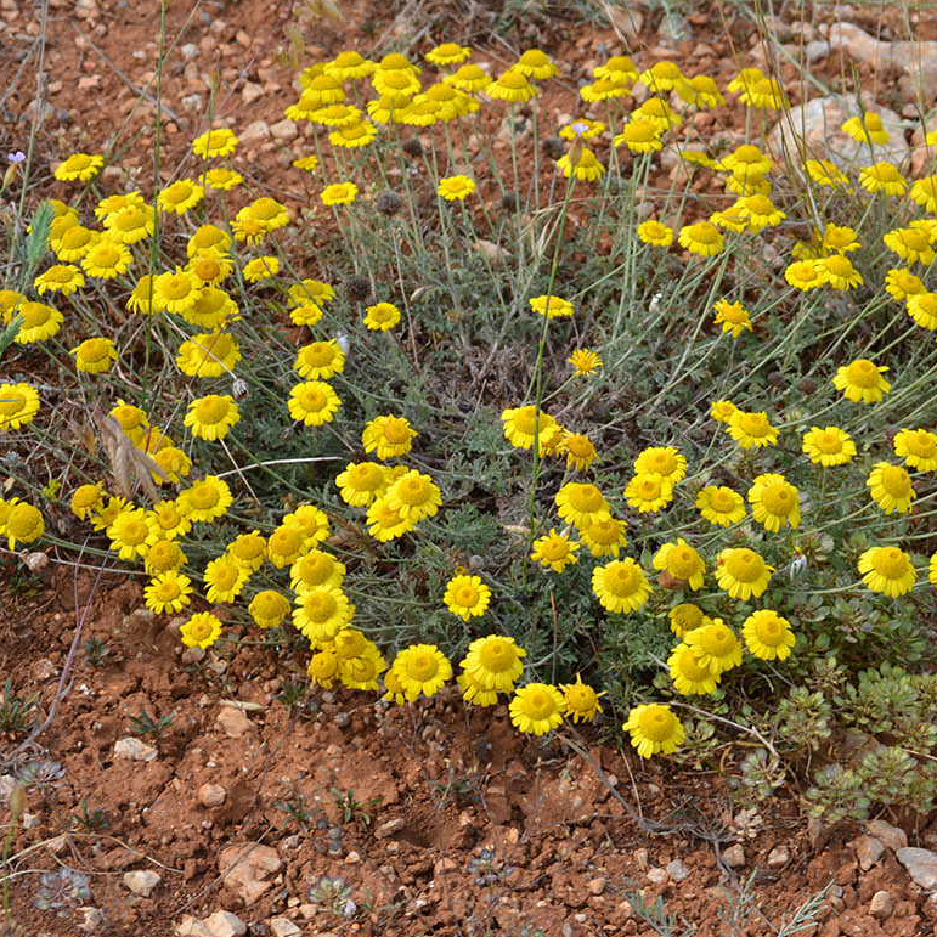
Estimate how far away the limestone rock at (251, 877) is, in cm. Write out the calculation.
Edges: (266, 845), (230, 890)
True size ≈ 11.6 cm
Size in the image = √((266 − 230)² + (890 − 845)²) = 58 px
Focal length ≈ 1280 px
Depth = focal length × true size / size in the image = 1280 × 11.6 / 58 = 256.0 cm
